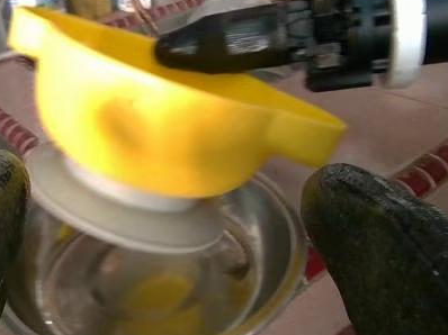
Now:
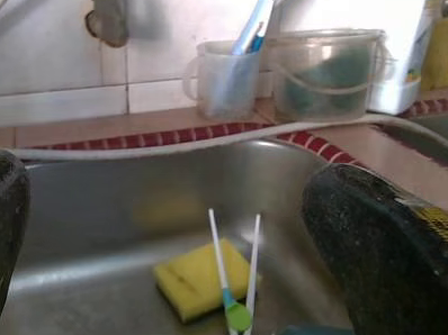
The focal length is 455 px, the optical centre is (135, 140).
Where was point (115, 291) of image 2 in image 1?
out of view
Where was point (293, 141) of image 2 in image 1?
out of view
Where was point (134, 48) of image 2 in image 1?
out of view
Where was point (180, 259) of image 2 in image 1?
out of view
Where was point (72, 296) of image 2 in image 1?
out of view
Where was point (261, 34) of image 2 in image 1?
out of view
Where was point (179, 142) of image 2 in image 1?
out of view
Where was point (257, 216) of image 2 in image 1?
out of view
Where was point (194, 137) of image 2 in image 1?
out of view
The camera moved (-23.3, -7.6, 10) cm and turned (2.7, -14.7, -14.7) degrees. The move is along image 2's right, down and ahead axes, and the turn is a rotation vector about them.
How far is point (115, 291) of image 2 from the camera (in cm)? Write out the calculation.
Same point in image 1: out of view, so can't triangulate
Estimated depth ≈ 49.1 cm
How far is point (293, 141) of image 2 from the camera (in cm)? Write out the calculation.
Same point in image 1: out of view, so can't triangulate
Estimated depth ≈ 48.2 cm
